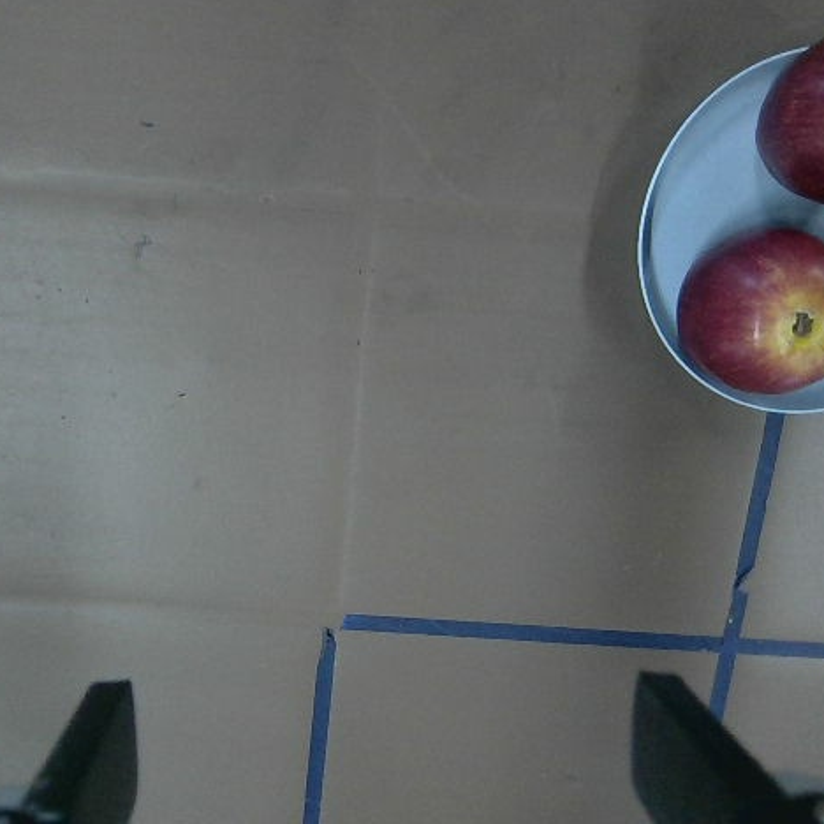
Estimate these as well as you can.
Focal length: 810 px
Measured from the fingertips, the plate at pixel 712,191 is 36.3cm away.
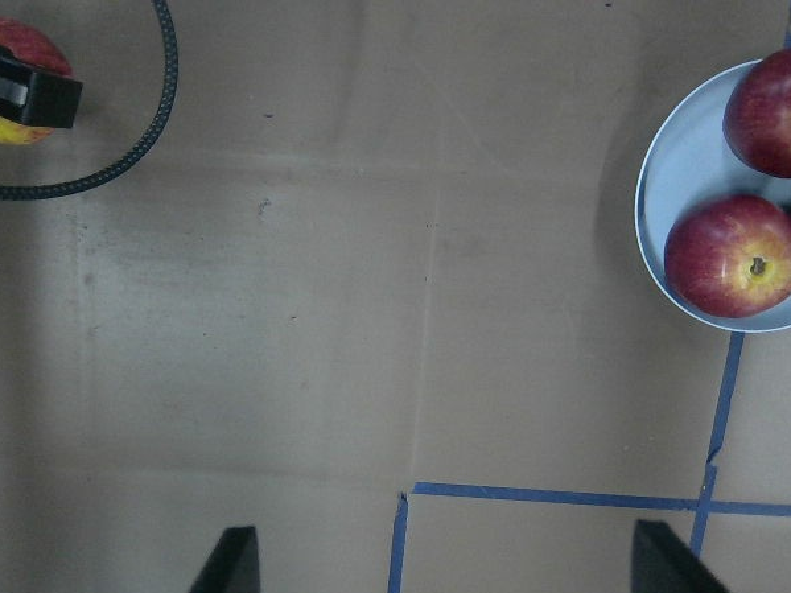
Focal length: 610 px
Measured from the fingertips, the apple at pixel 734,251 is 29.9cm away.
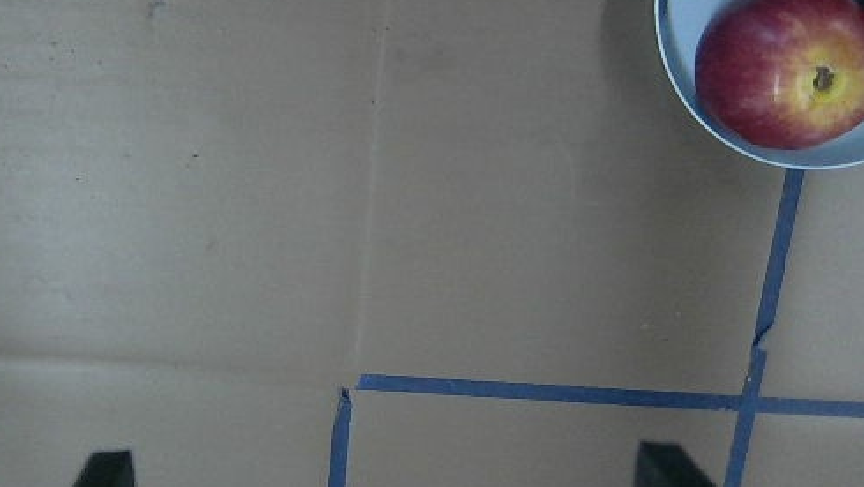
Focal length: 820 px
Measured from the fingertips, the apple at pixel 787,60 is 30.2cm away.
